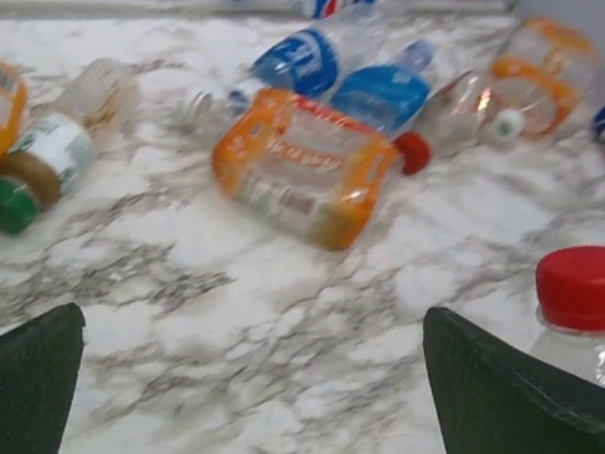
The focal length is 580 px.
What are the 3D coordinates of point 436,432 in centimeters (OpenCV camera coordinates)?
(10.2, 15.6, 43.6)

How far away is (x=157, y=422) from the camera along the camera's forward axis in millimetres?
378

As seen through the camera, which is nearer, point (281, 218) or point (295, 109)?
point (281, 218)

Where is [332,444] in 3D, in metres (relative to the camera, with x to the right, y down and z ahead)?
(0.021, 0.155, 0.406)

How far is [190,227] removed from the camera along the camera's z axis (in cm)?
47.7

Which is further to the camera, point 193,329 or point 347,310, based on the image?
point 347,310

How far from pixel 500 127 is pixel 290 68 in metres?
0.246

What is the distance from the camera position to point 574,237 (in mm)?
612

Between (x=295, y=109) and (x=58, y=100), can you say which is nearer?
(x=58, y=100)

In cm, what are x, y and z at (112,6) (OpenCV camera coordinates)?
(-20.4, -23.5, 61.3)

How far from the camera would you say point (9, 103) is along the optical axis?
1.432ft

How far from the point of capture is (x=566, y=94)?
647 mm

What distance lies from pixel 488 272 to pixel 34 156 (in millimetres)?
404

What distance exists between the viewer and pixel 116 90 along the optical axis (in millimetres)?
475

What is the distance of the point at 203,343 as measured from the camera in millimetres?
421

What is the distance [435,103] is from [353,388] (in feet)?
1.040

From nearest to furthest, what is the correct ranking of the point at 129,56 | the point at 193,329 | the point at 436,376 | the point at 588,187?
the point at 436,376 < the point at 193,329 < the point at 129,56 < the point at 588,187

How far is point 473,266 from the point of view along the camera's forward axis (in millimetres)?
546

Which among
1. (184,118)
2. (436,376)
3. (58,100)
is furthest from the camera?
(184,118)

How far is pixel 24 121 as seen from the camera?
485 mm

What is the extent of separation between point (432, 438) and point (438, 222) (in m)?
0.214

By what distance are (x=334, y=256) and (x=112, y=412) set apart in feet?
0.735

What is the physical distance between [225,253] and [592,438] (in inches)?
16.29
